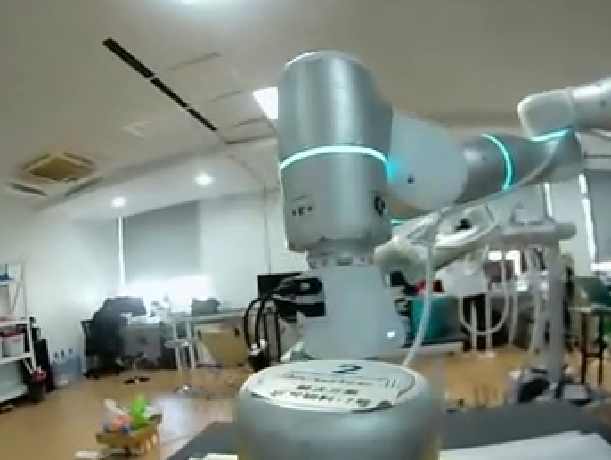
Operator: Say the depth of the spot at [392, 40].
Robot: roughly 2407 millimeters
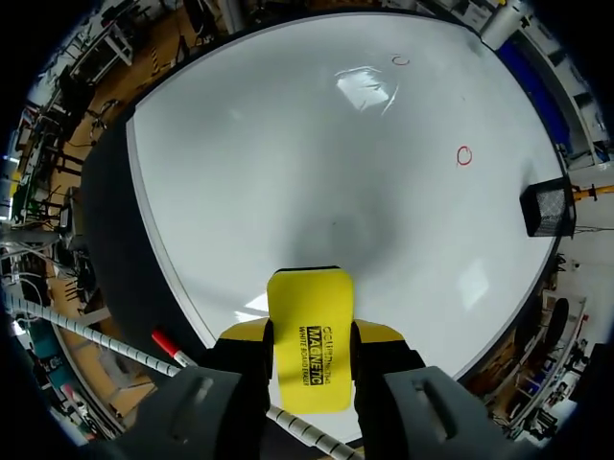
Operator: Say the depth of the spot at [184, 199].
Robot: roughly 172 millimeters
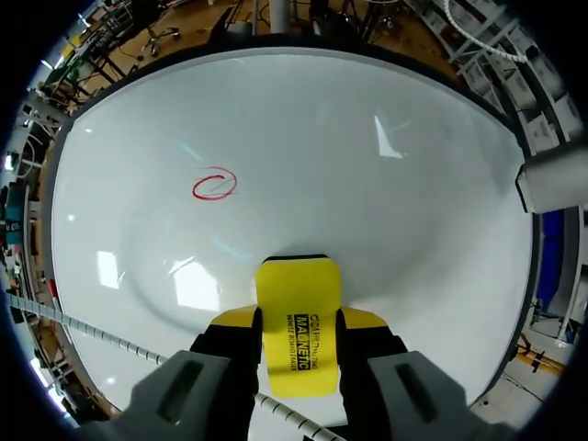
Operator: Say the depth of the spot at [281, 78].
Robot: roughly 137 millimeters
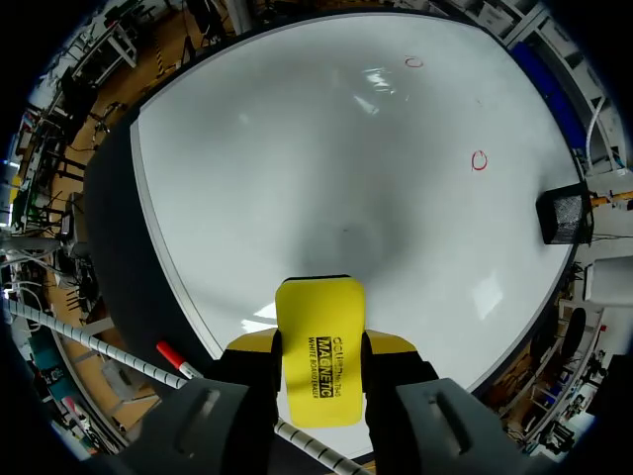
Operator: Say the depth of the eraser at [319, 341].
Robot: roughly 97 millimeters
